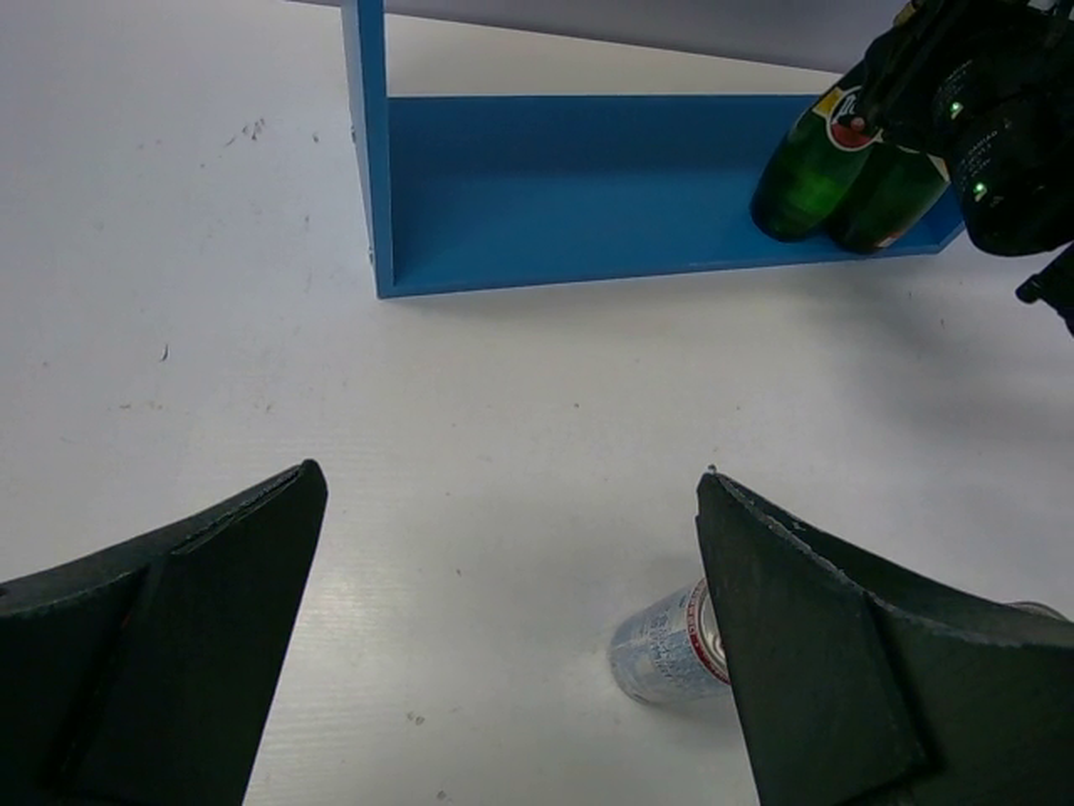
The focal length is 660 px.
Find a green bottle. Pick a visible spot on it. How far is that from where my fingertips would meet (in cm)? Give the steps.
Where the fingertips would meet: at (508, 485), depth ≈ 14.9 cm
Green bottle: at (900, 183), depth ≈ 50.1 cm
Ahead = object depth - fingertip depth = 50.1 - 14.9 = 35.2 cm
Right of the fingertips ≈ 28.8 cm
Down from the fingertips ≈ -19.0 cm
Distance = sqrt(ahead^2 + right^2 + down^2) = sqrt(35.2^2 + 28.8^2 + (-19.0)^2) = 49.3 cm
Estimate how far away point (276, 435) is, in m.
0.419
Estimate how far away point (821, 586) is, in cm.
8.5
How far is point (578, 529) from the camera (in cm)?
42.6
